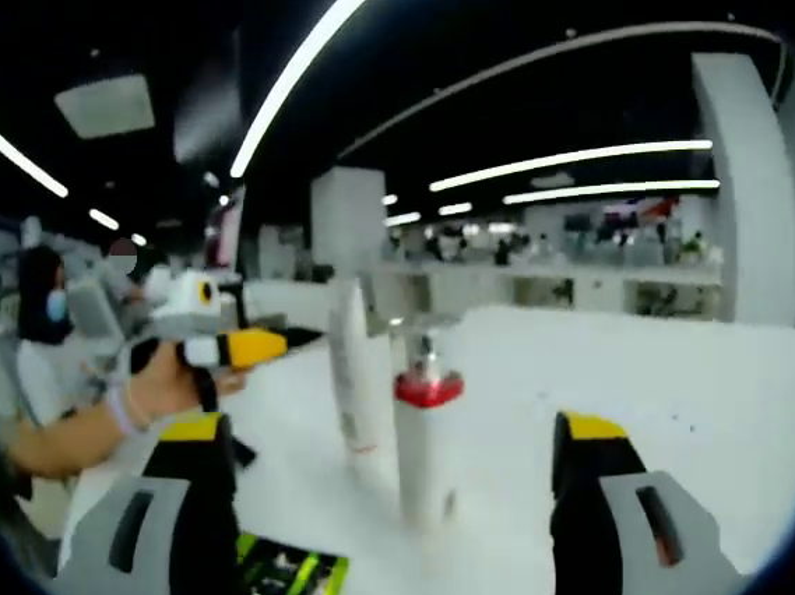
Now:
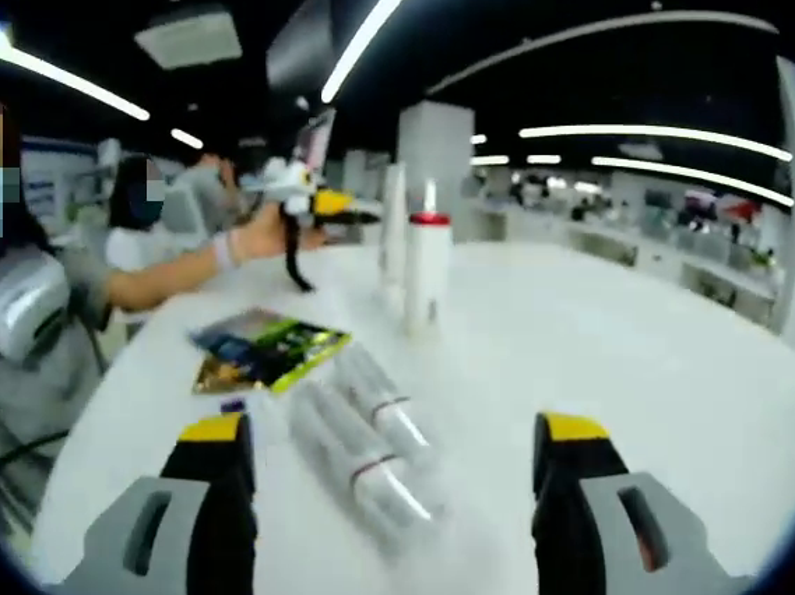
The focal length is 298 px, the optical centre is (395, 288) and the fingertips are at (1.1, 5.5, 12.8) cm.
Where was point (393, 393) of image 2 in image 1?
out of view
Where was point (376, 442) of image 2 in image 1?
out of view
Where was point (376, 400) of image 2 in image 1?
out of view
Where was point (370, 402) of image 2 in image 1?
out of view
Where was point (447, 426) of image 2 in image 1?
out of view
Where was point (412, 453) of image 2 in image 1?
out of view
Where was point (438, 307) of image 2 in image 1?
[455, 496]
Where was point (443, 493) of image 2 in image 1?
out of view
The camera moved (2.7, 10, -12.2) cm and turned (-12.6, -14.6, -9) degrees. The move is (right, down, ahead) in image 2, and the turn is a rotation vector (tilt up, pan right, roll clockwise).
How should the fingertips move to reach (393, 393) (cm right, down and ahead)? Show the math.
Same point in image 1: out of view, so can't triangulate
Estimated depth ≈ 18.4 cm
Right of the camera ≈ -0.2 cm
Down from the camera ≈ 6.7 cm
Offset = (right, down, depth) - fingertips = (-0.2, 6.7, 18.4) - (1.1, 5.5, 12.8) = (-1.3, 1.2, 5.6) cm
Between the fingers? no
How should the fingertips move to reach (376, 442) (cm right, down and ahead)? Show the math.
Same point in image 1: out of view, so can't triangulate
Estimated depth ≈ 14.5 cm
Right of the camera ≈ -1.0 cm
Down from the camera ≈ 8.3 cm
Offset = (right, down, depth) - fingertips = (-1.0, 8.3, 14.5) - (1.1, 5.5, 12.8) = (-2.1, 2.8, 1.7) cm
Between the fingers? no
